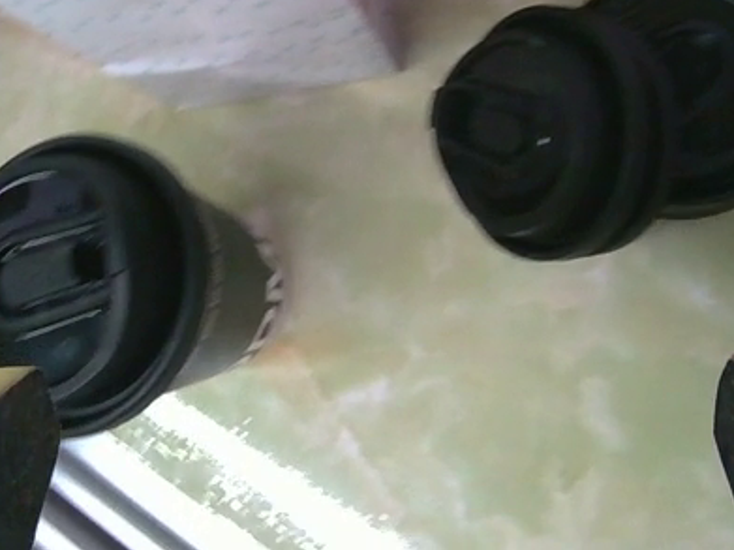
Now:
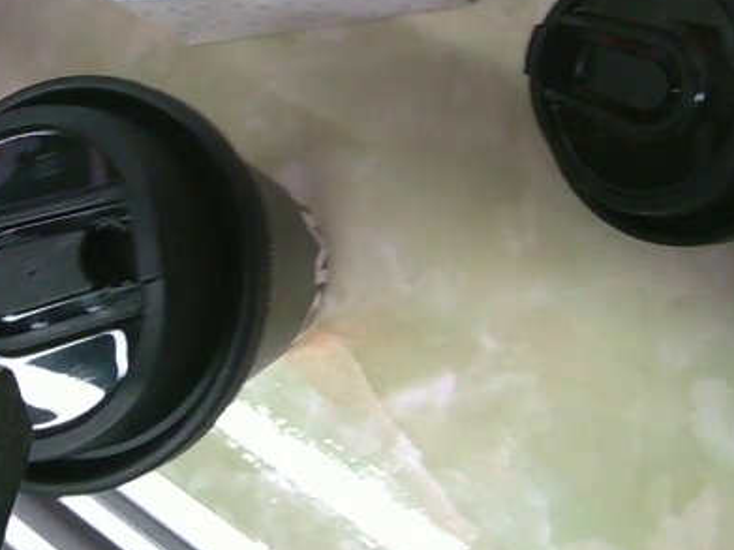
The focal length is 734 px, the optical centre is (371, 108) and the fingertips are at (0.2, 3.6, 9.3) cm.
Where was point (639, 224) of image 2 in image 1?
[513, 244]
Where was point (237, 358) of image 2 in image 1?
[184, 336]
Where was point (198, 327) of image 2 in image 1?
[153, 311]
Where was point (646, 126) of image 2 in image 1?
[508, 166]
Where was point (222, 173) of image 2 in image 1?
[169, 200]
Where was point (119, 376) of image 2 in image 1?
[94, 346]
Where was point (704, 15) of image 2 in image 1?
[547, 80]
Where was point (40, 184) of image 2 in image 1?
[45, 210]
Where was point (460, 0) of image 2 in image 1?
[390, 70]
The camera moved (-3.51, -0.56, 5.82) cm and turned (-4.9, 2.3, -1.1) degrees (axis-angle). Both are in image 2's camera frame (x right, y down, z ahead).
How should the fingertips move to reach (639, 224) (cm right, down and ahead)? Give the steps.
Same point in image 1: (513, 244)
Lens distortion: small
Without the rotation = (513, 244) rotated by (4.9, -2.3, 1.1) degrees = (479, 182)
Parallax in x = 479 - 639 = -160 px
Pixels from centre = 479 - 371 = 108 px
Depth = (focal length * move right - pixels from centre * move ahead) / parallax = (734 * (-3.51) - 108 * 5.82) / (-160) = (-2576.34 - 628.56) / (-160) = -3204.9 / (-160) = 20.0 cm
Right of the camera = (x - centre x) * depth / focal length = (639 - 371) * 20.0 / 734 = 7.3 cm
Down from the camera = (y - centre y) * depth / focal length = (224 - 108) * 20.0 / 734 = 3.2 cm
From the fingertips = (right, down, depth) - fingertips = (7.3, 3.2, 20.0) - (0.2, 3.6, 9.3) = (7.1, -0.4, 10.7) cm
Between the fingers? no
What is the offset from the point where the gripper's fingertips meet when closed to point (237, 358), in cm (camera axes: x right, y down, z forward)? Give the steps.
Same point in image 1: (184, 336)
Lens distortion: small
Without the rotation = (184, 336) rotated by (4.9, -2.3, 1.1) degrees = (153, 267)
Parallax in y = 267 - 358 = -91 px
Pixels from centre = 267 - 108 = 159 px
Depth = (focal length * move down - pixels from centre * move ahead) / parallax = (734 * (-0.56) - 159 * 5.82) / (-91) = (-411.04 - 925.38) / (-91) = -1336.42 / (-91) = 14.7 cm
Right of the camera = (x - centre x) * depth / focal length = (237 - 371) * 14.7 / 734 = -2.7 cm
Down from the camera = (y - centre y) * depth / focal length = (358 - 108) * 14.7 / 734 = 5.0 cm
From the fingertips = (right, down, depth) - fingertips = (-2.7, 5.0, 14.7) - (0.2, 3.6, 9.3) = (-2.9, 1.4, 5.4) cm
Between the fingers? no
